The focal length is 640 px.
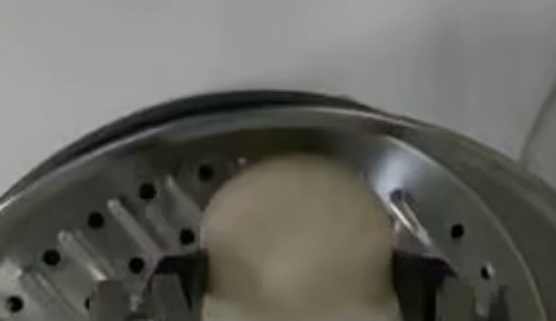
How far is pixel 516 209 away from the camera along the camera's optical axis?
0.887ft

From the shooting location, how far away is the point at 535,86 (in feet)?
1.458

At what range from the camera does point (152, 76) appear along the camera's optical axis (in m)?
0.395

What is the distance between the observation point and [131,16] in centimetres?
38.8

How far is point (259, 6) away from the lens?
40.2 cm

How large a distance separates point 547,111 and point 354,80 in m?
0.142

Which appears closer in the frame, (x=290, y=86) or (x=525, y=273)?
(x=525, y=273)

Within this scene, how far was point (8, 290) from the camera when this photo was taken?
0.252 m

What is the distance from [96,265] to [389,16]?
0.847ft

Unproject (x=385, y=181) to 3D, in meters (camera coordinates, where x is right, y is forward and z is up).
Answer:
(0.047, 0.280, -0.009)

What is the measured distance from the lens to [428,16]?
1.392 feet

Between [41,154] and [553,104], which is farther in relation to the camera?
[553,104]

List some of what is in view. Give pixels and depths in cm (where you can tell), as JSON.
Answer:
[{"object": "perforated tray", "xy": [49, 281], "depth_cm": 25.6}, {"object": "baozi", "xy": [296, 240]}]

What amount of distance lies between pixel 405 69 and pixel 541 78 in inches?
4.02

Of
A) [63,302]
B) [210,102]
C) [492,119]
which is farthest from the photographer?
[492,119]

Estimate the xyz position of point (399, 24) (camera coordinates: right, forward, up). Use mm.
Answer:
(81, 421, 91)

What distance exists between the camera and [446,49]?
1.406 feet

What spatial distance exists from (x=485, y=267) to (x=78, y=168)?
194 mm
